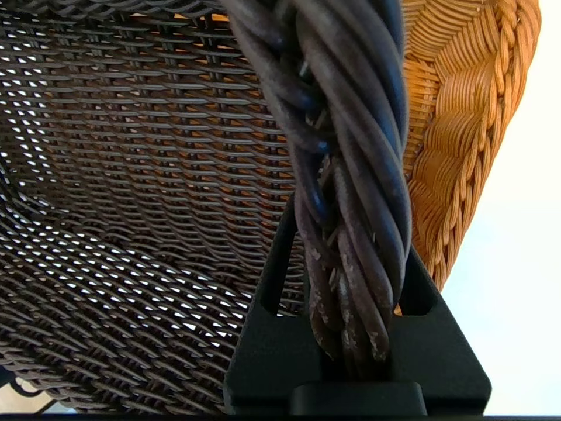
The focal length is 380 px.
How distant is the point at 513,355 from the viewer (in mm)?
315

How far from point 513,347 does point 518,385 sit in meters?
0.04

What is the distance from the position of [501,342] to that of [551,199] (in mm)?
129

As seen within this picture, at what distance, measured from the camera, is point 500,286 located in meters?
0.31

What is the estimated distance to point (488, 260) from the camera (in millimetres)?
306

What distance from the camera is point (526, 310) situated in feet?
0.99

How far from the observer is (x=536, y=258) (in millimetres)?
293

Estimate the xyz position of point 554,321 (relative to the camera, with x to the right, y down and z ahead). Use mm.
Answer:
(226, 92, 297)

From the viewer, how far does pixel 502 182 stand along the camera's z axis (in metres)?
0.29

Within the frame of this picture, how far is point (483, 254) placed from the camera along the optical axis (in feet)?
1.01

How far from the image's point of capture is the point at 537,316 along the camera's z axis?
0.30m

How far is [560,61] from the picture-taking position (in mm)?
261

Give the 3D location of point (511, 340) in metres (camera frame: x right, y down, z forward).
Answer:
(0.198, 0.112, 0.312)

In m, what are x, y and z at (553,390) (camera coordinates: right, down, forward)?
(0.233, 0.154, 0.308)
